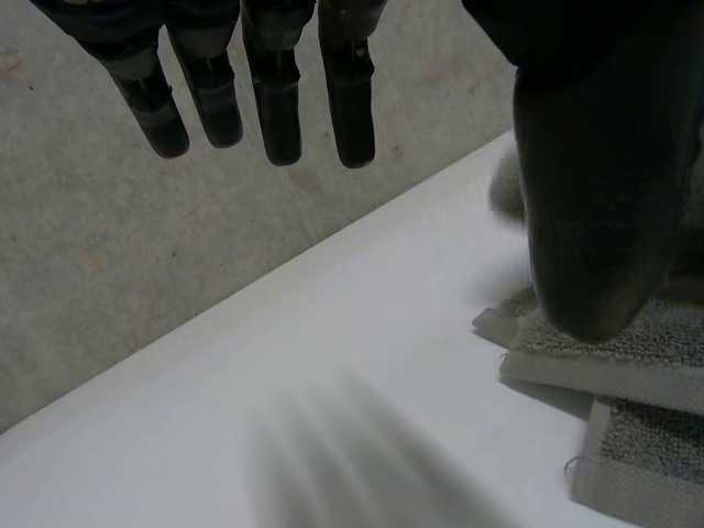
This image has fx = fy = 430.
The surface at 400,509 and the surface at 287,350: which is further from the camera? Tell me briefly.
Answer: Looks like the surface at 287,350.
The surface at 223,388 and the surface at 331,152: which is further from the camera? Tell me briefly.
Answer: Looks like the surface at 331,152.
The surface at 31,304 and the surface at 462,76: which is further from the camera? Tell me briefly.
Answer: Looks like the surface at 462,76.
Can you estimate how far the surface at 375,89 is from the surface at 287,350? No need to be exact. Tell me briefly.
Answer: Roughly 0.51 m.
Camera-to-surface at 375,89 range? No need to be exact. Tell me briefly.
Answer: I'd estimate 0.75 m.
